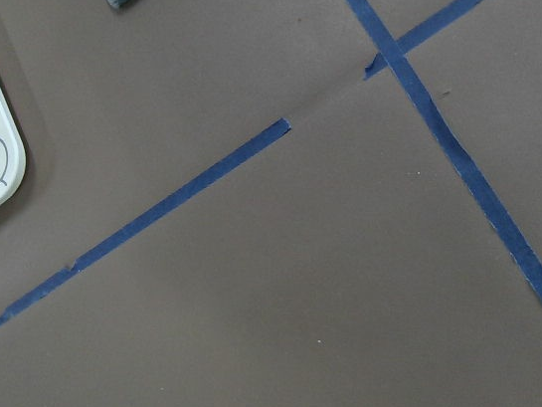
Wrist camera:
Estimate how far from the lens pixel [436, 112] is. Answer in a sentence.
By my estimate, pixel [436, 112] is 0.256 m from the camera.
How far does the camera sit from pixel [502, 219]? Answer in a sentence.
Pixel [502, 219] is at a depth of 0.241 m.
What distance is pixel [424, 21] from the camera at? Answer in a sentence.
Pixel [424, 21] is at a depth of 0.262 m.
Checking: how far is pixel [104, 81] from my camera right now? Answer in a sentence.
The depth of pixel [104, 81] is 0.337 m.
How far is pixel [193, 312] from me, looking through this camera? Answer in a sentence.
From the lens, pixel [193, 312] is about 0.299 m away.
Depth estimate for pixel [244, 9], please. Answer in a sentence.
Pixel [244, 9] has a depth from the camera of 0.301 m.
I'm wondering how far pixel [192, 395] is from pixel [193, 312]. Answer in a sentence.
Pixel [192, 395] lies at a distance from pixel [193, 312] of about 0.053 m.
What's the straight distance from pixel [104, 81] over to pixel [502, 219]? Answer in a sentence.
From pixel [104, 81] to pixel [502, 219] it is 0.278 m.
